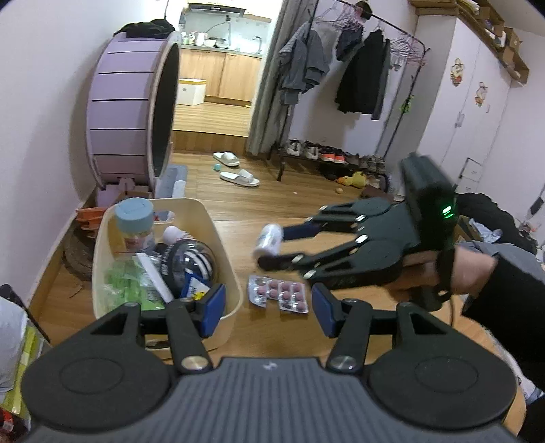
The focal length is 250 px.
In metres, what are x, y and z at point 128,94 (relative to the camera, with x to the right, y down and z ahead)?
(-0.512, -0.491, 0.729)

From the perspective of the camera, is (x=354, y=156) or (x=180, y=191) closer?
(x=180, y=191)

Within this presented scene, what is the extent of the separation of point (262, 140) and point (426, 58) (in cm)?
163.5

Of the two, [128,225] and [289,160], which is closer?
[128,225]

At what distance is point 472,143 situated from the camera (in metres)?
1.765

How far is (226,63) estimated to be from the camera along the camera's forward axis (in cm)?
277.1

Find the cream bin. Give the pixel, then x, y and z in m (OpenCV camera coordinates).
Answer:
(227, 265), at (-0.043, 0.038, 0.258)

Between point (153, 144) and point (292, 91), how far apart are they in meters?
0.972

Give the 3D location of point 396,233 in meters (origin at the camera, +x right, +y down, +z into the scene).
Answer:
(0.121, 0.004, 0.219)

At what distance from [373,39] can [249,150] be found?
1340 mm

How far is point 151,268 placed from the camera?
232 mm

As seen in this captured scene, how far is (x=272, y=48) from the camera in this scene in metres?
1.540

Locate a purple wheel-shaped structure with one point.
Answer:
[133,119]

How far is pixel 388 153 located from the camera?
2069mm

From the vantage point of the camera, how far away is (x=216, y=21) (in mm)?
2679

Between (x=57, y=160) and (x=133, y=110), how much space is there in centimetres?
37.7

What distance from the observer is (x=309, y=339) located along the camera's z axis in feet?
0.912

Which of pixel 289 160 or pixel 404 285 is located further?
pixel 289 160

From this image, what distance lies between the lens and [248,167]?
1893 millimetres
